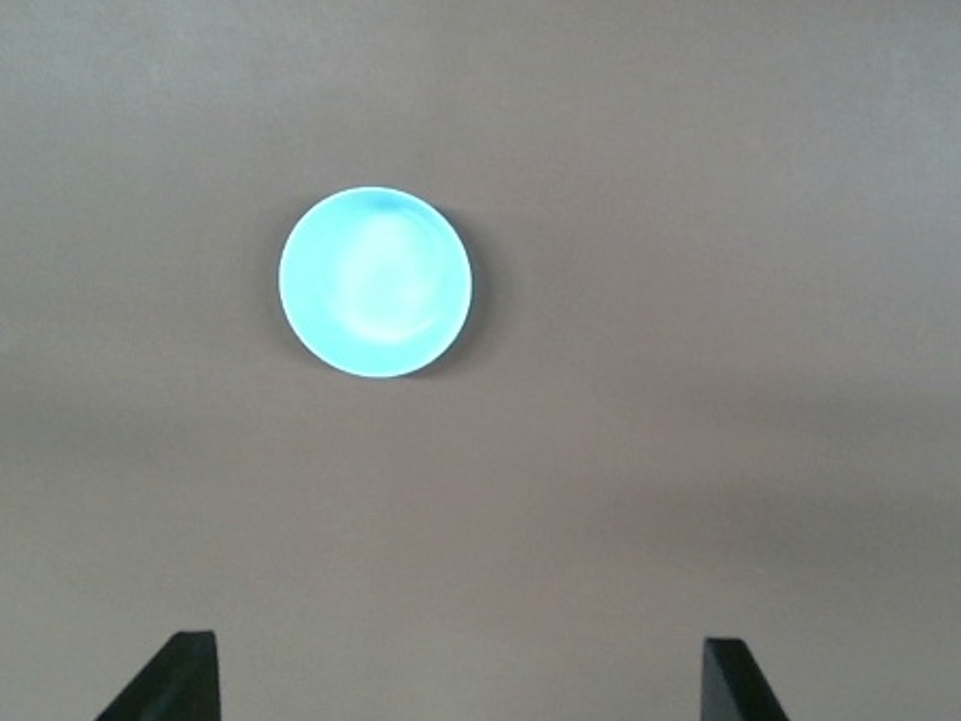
To get my fingers lined up with the blue bowl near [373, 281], which way and how far do I move sideways? A rough figure will do. Reply in plain English.
Best guess: 3 inches to the left.

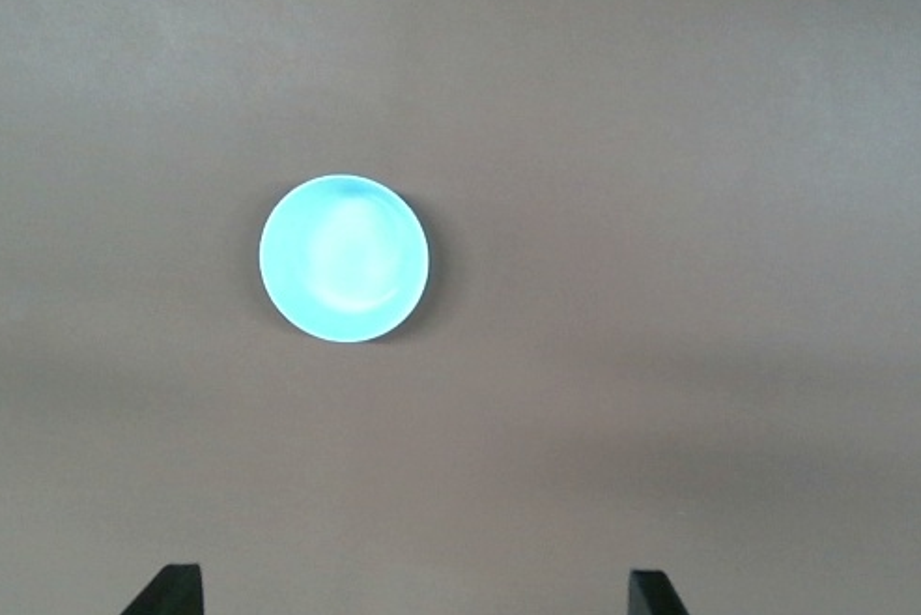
To get my fingers lined up with the blue bowl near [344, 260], which way and how far do I move sideways? A rough figure will do. Reply in plain English.
Best guess: 3 inches to the left.

